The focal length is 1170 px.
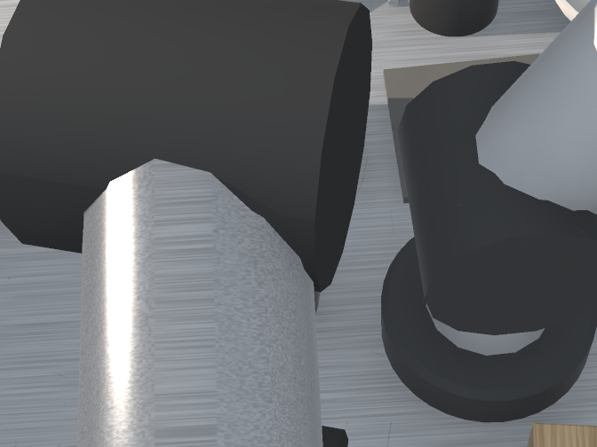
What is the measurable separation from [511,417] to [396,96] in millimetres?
229

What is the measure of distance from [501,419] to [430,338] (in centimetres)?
5.7

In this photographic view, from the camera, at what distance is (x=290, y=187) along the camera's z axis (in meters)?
0.323

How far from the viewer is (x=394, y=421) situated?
2.062ft

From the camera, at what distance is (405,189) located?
2.310ft

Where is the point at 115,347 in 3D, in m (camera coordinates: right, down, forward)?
(-0.049, 0.033, 0.313)

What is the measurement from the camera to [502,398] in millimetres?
598

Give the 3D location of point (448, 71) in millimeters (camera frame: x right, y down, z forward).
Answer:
(96, -98, 753)

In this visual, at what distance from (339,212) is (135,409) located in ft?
0.333

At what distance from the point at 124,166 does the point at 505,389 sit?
1.062ft

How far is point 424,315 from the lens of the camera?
62.3 cm

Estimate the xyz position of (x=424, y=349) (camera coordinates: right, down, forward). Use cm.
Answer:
(6.6, 6.6, 61.2)

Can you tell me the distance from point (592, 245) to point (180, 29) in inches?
9.28

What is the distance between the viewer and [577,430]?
57.7cm

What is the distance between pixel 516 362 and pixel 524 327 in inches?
2.19

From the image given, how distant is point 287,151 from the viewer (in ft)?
1.050

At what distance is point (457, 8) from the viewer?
2.475ft

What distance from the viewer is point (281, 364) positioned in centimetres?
31.5
